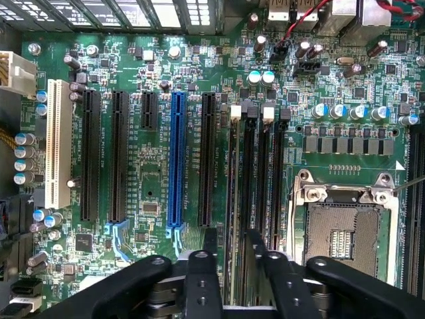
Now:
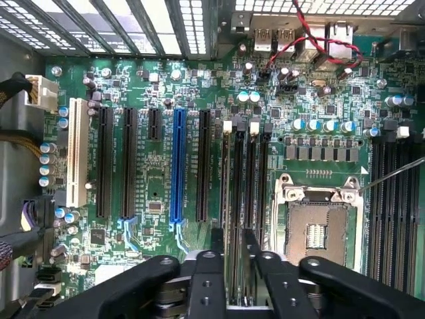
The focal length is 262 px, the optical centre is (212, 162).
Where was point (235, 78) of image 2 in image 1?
[244, 55]
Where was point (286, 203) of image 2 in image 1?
[305, 204]
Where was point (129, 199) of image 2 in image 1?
[119, 199]
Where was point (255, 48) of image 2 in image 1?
[270, 18]
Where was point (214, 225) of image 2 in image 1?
[219, 230]
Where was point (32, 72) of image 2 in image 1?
[5, 49]
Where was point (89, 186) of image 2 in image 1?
[72, 184]
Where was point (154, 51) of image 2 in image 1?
[148, 24]
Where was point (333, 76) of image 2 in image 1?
[363, 53]
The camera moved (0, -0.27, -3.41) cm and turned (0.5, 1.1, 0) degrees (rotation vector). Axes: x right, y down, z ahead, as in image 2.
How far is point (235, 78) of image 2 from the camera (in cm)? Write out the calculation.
Same point in image 1: (244, 55)
Lens distortion: small
Without the rotation = (244, 55) rotated by (-0.5, -1.1, 0) degrees = (239, 58)
Disparity in y = 58 - 78 = -20 px
Pixels from centre = 58 - 162 = -104 px
Depth = (focal length · move down - pixels from centre · move ahead) / disparity = (262 · (-0.27) - (-104) · (-3.41)) / (-20) = (-70.74 - 354.64) / (-20) = -425.38 / (-20) = 21.3 cm
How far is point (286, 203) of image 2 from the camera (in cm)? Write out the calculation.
Same point in image 1: (305, 204)
Lens distortion: small
Without the rotation = (305, 204) rotated by (-0.5, -1.1, 0) degrees = (300, 206)
Disparity in x = 300 - 286 = 14 px
Pixels from centre = 300 - 212 = 88 px
Depth = (focal length · move right - pixels from centre · move ahead) / disparity = (262 · 0 - 88 · (-3.41)) / 14 = (0 - (-300.08)) / 14 = 300.08 / 14 = 21.4 cm
